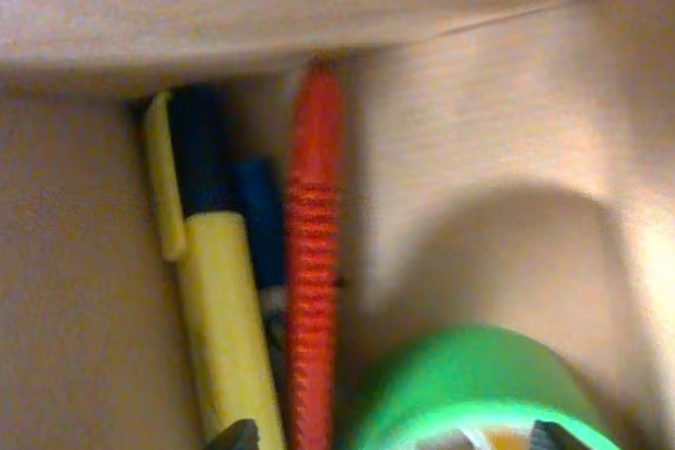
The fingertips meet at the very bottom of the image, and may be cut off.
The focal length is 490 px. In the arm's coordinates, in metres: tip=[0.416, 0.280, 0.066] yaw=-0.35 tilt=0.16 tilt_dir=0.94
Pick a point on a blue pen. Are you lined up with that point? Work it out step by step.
Blue pen: pixel (260, 221)
Going straight down, the gripper lands at: (390, 310)
Gap right in the image ≈ -0.037 m
Gap up in the image ≈ 0.032 m
Image right, in the arm's axes = (cos(yaw), sin(yaw)) = (cos(-0.35), sin(-0.35)) = (0.939, -0.343)
Image up, in the arm's axes = (-sin(yaw), cos(yaw)) = (0.343, 0.939)
Move = gap right × image right + gap up × image up = -0.037 × (0.939, -0.343) + 0.032 × (0.343, 0.939) = (-0.024, 0.043) m
Target = tip + move = (0.416, 0.280) + (-0.024, 0.043) = (0.392, 0.323) m
Distance to move = √((-0.024)² + 0.043²) = 0.049 m
Lined up (within 0.02 m)? 0.049 ≥ 0.02, so no
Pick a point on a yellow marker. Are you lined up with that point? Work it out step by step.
Yellow marker: pixel (230, 342)
Going straight down, the gripper lands at: (390, 310)
Gap right in the image ≈ -0.041 m
Gap up in the image ≈ 0.005 m, after correcting for the viewing angle (in raw pixels, the point is below the landing spot)
Image right, in the arm's axes = (cos(yaw), sin(yaw)) = (cos(-0.35), sin(-0.35)) = (0.939, -0.343)
Image up, in the arm's axes = (-sin(yaw), cos(yaw)) = (0.343, 0.939)
Move = gap right × image right + gap up × image up = -0.041 × (0.939, -0.343) + 0.005 × (0.343, 0.939) = (-0.037, 0.019) m
Target = tip + move = (0.416, 0.280) + (-0.037, 0.019) = (0.379, 0.299) m
Distance to move = √((-0.037)² + 0.019²) = 0.042 m
Lined up (within 0.02 m)? 0.042 ≥ 0.02, so no
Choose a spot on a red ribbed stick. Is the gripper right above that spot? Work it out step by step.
Red ribbed stick: pixel (311, 266)
Going straight down, the gripper lands at: (390, 310)
Gap right in the image ≈ -0.021 m
Gap up in the image ≈ 0.023 m
Image right, in the arm's axes = (cos(yaw), sin(yaw)) = (cos(-0.35), sin(-0.35)) = (0.939, -0.343)
Image up, in the arm's axes = (-sin(yaw), cos(yaw)) = (0.343, 0.939)
Move = gap right × image right + gap up × image up = -0.021 × (0.939, -0.343) + 0.023 × (0.343, 0.939) = (-0.012, 0.029) m
Target = tip + move = (0.416, 0.280) + (-0.012, 0.029) = (0.404, 0.309) m
Distance to move = √((-0.012)² + 0.029²) = 0.031 m
Lined up (within 0.02 m)? 0.031 ≥ 0.02, so no
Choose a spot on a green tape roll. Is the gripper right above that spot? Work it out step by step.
Green tape roll: pixel (471, 394)
Going straight down, the gripper lands at: (390, 310)
Gap right in the image ≈ 0.020 m
Gap up in the image ≈ -0.008 m
Image right, in the arm's axes = (cos(yaw), sin(yaw)) = (cos(-0.35), sin(-0.35)) = (0.939, -0.343)
Image up, in the arm's axes = (-sin(yaw), cos(yaw)) = (0.343, 0.939)
Move = gap right × image right + gap up × image up = 0.020 × (0.939, -0.343) + (-0.008) × (0.343, 0.939) = (0.016, -0.014) m
Target = tip + move = (0.416, 0.280) + (0.016, -0.014) = (0.432, 0.266) m
Distance to move = √(0.016² + (-0.014)²) = 0.021 m
Lined up (within 0.02 m)? 0.021 ≥ 0.02, so no
